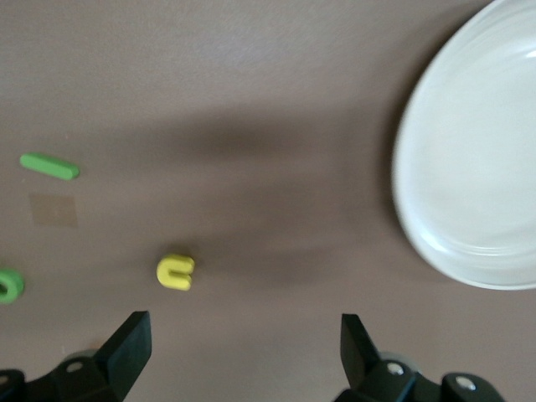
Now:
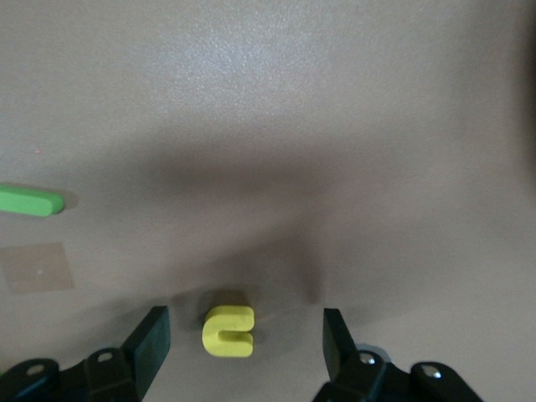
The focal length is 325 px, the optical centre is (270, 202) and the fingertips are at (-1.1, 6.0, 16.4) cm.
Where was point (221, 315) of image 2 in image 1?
[171, 260]
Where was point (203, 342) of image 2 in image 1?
[157, 275]
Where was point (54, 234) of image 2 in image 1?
[69, 191]
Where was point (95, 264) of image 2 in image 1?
[94, 214]
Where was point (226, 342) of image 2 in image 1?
[173, 277]
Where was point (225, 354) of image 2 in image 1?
[171, 286]
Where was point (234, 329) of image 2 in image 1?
[179, 271]
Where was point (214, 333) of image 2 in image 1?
[165, 271]
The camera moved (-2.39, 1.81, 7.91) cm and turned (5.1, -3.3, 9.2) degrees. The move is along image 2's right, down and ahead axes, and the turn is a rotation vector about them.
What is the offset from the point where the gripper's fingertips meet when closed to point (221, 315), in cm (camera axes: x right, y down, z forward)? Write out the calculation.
Match in image 1: (171, 260)
Lens distortion: small, but the shift is too small to rely on once the turn is undone
Depth ≈ 15.2 cm
Right of the camera = (x − centre x) × depth / focal length = (221 − 270) × 15.2 / 325 = -2.3 cm
Down from the camera = (y − centre y) × depth / focal length = (315 − 202) × 15.2 / 325 = 5.3 cm
Offset = (right, down, depth) − fingertips = (-2.3, 5.3, 15.2) − (-1.1, 6.0, 16.4) = (-1.2, -0.7, -1.2) cm
Between the fingers? yes
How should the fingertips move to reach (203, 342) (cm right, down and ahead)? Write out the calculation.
Match in image 1: (157, 275)
Lens distortion: small
Corrected for the turn = (157, 275) rotated by (-5.1, 3.3, -9.2) degrees = (190, 320)
Shift in y = 320 − 342 = -22 px
Pixels from centre = 320 − 202 = 118 px
Depth = (focal length × move down − pixels from centre × move ahead) / shift = (325 × 1.81 − 118 × 7.91) / (-22) = (588.25 − 933.38) / (-22) = -345.13 / (-22) = 15.7 cm
Right of the camera = (x − centre x) × depth / focal length = (203 − 270) × 15.7 / 325 = -3.2 cm
Down from the camera = (y − centre y) × depth / focal length = (342 − 202) × 15.7 / 325 = 6.8 cm
Offset = (right, down, depth) − fingertips = (-3.2, 6.8, 15.7) − (-1.1, 6.0, 16.4) = (-2.1, 0.8, -0.7) cm
Between the fingers? maybe
